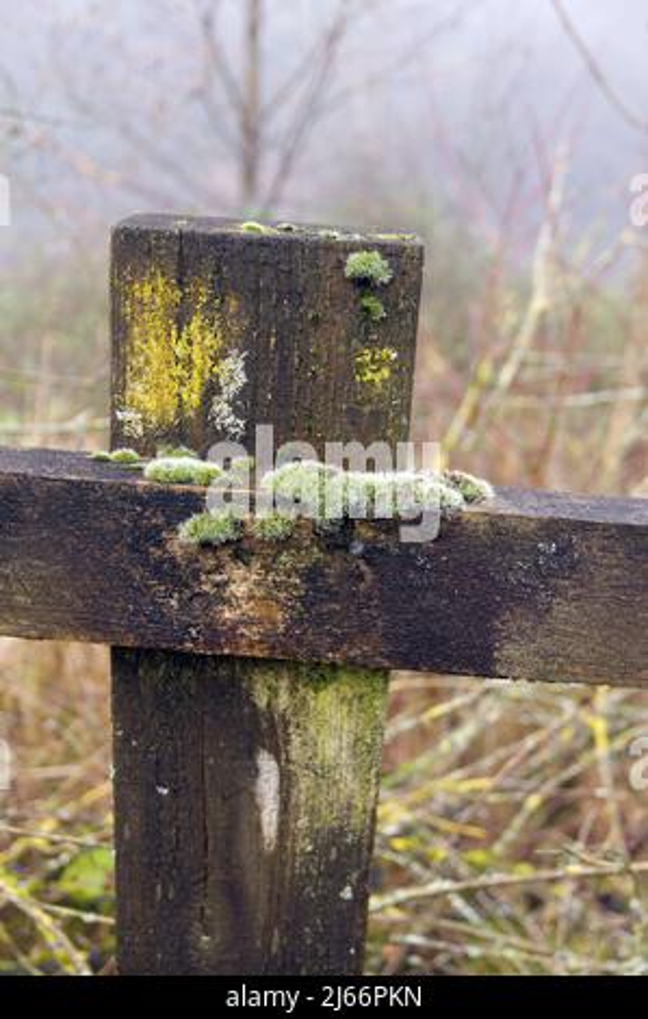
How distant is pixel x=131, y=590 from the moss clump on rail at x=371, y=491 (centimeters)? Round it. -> ~11 cm
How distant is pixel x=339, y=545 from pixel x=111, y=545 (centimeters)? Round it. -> ~10 cm
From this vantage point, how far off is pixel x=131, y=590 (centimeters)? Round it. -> ~59 cm
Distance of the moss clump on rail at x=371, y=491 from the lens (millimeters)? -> ~576 mm
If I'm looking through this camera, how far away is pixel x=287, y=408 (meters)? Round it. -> ~0.61 m
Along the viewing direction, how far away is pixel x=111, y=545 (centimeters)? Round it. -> ~58 cm
